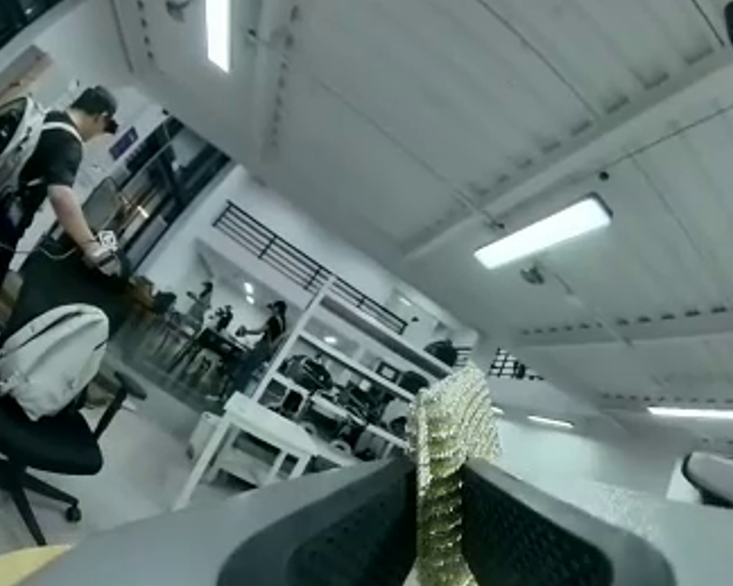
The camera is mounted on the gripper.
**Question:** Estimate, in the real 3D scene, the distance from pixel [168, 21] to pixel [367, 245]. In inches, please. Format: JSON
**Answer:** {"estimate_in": 120.6}

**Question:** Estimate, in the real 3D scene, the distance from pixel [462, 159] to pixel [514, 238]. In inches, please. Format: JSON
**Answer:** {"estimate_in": 27.6}

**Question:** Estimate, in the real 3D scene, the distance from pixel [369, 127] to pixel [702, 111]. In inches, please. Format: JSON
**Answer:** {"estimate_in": 87.7}

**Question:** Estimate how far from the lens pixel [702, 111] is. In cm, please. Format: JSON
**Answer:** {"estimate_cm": 103.4}

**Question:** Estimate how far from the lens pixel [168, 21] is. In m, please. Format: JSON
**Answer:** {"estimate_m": 2.615}

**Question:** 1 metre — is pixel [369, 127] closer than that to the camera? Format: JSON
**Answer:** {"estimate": false}

